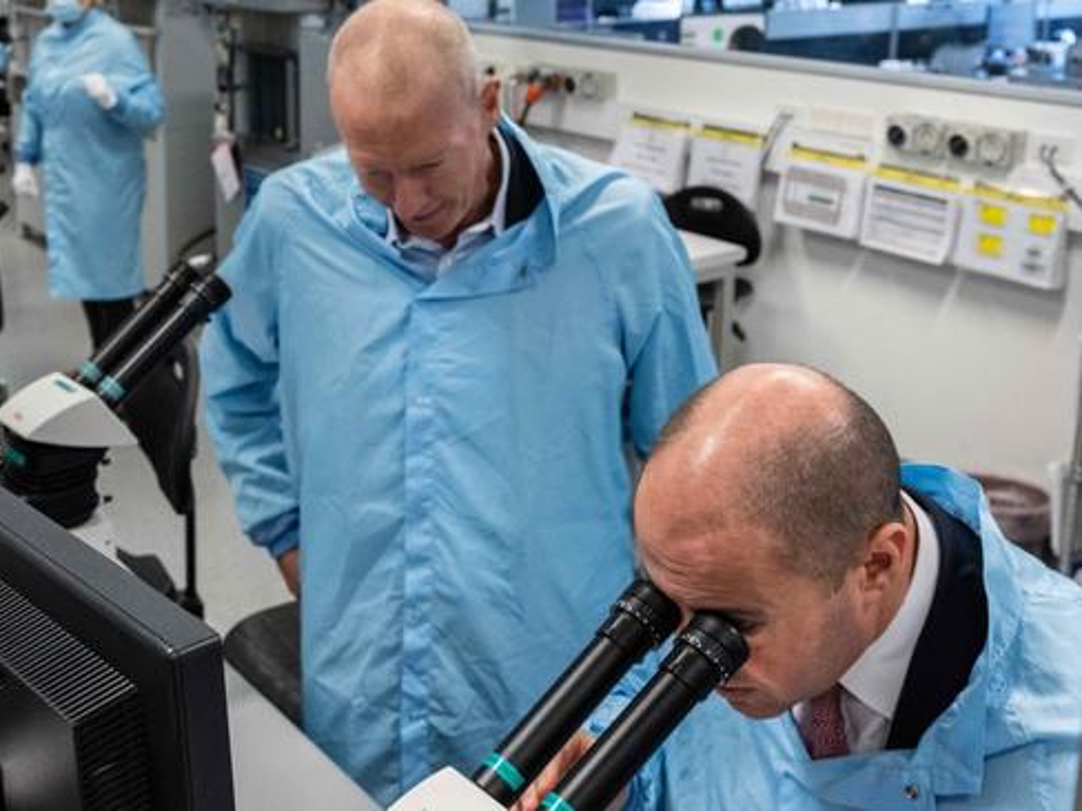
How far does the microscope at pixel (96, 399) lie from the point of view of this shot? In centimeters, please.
195.7 centimeters
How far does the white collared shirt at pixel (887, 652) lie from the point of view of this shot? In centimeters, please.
164.5 centimeters
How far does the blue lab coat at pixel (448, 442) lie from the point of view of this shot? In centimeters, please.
210.6 centimeters
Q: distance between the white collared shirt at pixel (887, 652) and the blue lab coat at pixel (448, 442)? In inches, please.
22.7 inches
